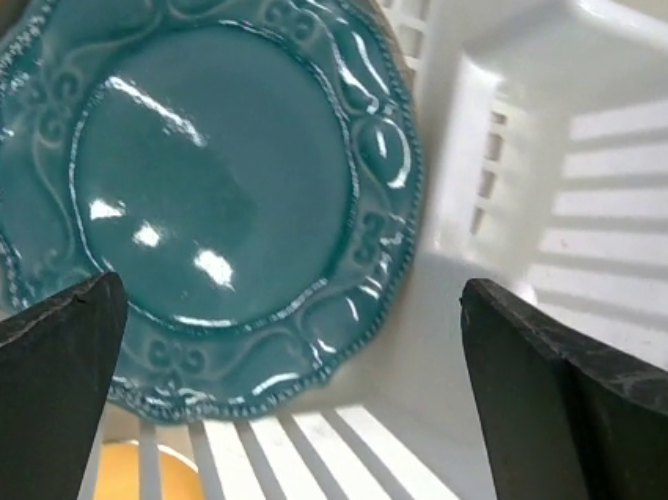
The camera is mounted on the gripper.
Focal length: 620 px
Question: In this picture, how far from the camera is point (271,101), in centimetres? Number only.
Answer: 27

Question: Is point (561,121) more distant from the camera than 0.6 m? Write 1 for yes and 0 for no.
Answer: 0

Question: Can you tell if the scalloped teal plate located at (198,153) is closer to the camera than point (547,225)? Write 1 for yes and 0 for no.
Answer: 1

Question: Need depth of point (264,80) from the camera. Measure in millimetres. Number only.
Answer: 267

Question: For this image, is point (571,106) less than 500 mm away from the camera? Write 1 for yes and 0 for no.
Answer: 1

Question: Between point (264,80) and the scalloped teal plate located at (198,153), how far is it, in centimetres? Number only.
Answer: 4

